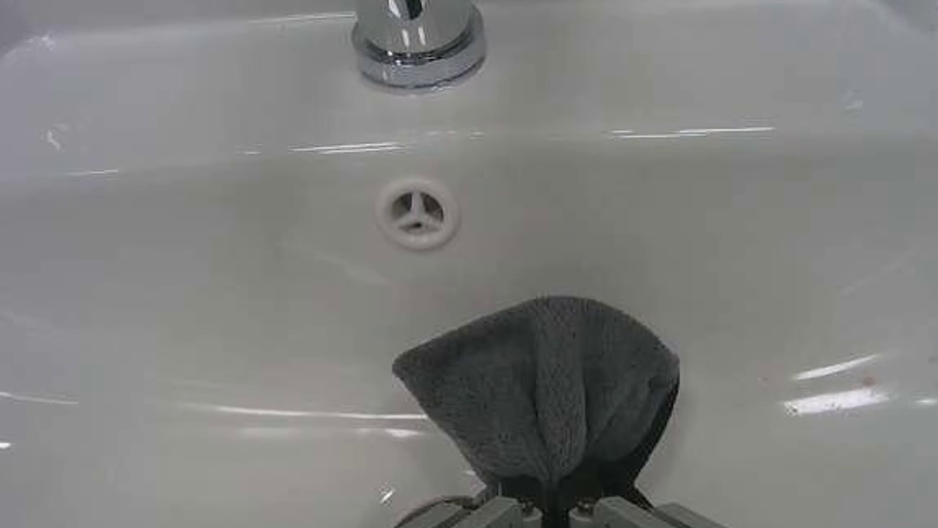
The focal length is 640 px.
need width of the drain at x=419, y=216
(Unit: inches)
1.1in
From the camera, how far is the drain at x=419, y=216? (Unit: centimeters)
21.0cm
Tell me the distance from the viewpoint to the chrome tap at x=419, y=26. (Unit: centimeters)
21.0cm
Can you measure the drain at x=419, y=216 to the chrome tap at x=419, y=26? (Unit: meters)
0.063m
